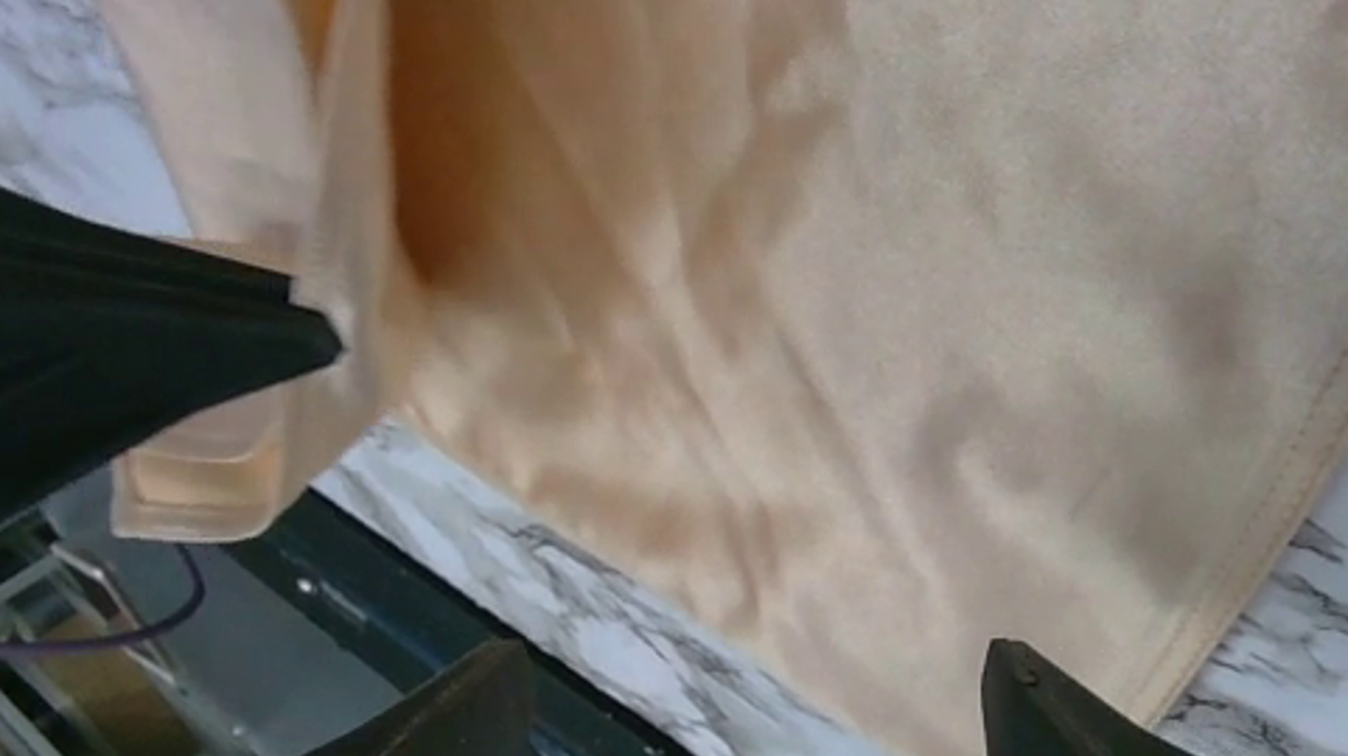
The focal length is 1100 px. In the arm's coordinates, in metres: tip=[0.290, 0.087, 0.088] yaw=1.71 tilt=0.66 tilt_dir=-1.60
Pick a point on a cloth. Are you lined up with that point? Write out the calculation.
Cloth: pixel (917, 242)
Spot straight below the gripper: (1023, 392)
Offset right in the picture: about -0.023 m
Offset up in the picture: about 0.022 m
Picture right, in the arm's axes = (cos(yaw), sin(yaw)) = (cos(1.71), sin(1.71)) = (-0.139, 0.990)
Picture up, in the arm's axes = (-sin(yaw), cos(yaw)) = (-0.990, -0.139)
Move = offset right * picture right + offset up * picture up = -0.023 * (-0.139, 0.990) + 0.022 * (-0.990, -0.139) = (-0.019, -0.026) m
New position = tip + move = (0.290, 0.087) + (-0.019, -0.026) = (0.271, 0.061) m
Distance to move = sqrt((-0.019)^2 + (-0.026)^2) = 0.032 m
Lined up (within 0.02 m)? 0.032 >= 0.02, so no
